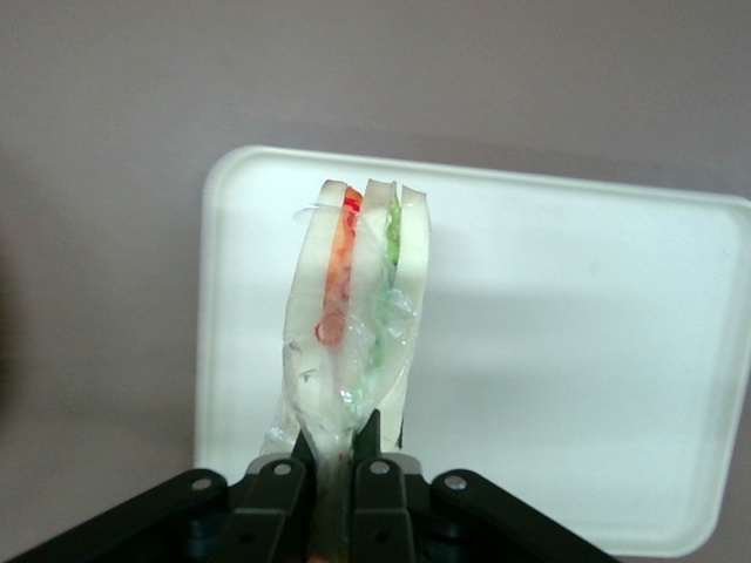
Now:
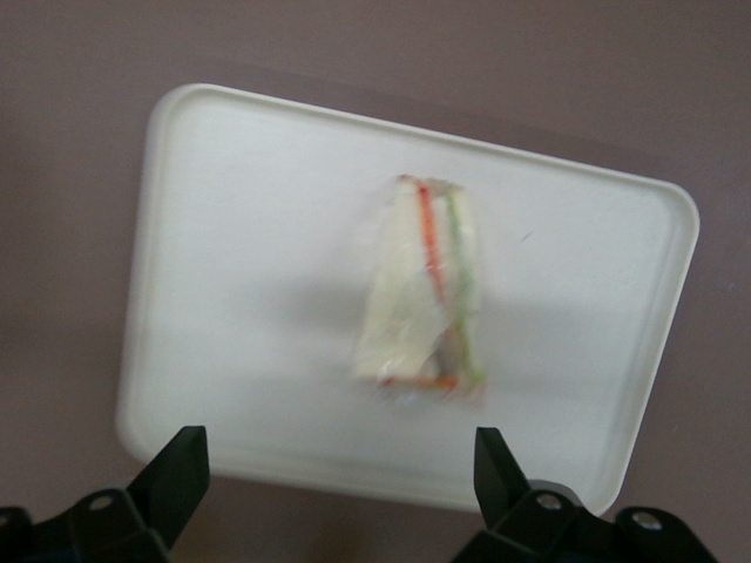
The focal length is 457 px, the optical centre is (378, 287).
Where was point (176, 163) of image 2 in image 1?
[233, 229]
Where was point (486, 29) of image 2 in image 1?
[535, 62]
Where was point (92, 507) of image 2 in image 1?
on the gripper
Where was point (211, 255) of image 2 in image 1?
[276, 318]
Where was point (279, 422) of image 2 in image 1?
hidden
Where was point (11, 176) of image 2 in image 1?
[68, 259]
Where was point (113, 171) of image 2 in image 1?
[169, 244]
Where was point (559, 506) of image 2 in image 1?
on the gripper
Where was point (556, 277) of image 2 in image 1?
[628, 303]
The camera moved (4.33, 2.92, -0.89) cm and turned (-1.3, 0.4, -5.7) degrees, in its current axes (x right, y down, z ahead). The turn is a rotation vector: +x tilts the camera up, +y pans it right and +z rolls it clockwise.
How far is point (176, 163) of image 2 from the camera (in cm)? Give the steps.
Same point in image 1: (233, 229)
Lens distortion: small
With the camera's turn undone = (233, 229) rotated by (1.3, -0.4, 5.7) degrees = (236, 204)
Disparity in x = 236 - 176 = 60 px
Pixels from centre = 236 - 378 = -142 px
Depth = (focal length * move right - pixels from centre * move ahead) / disparity = (457 * 4.33 - (-142) * (-0.89)) / 60 = (1978.81 - 126.38) / 60 = 1852.43 / 60 = 30.9 cm
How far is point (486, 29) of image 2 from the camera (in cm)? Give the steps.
Same point in image 1: (535, 62)
Lens distortion: small
With the camera's turn undone = (535, 62) rotated by (1.3, -0.4, 5.7) degrees = (555, 66)
Disparity in x = 555 - 486 = 69 px
Pixels from centre = 555 - 378 = 177 px
Depth = (focal length * move right - pixels from centre * move ahead) / disparity = (457 * 4.33 - 177 * (-0.89)) / 69 = (1978.81 - (-157.53)) / 69 = 2136.34 / 69 = 31.0 cm
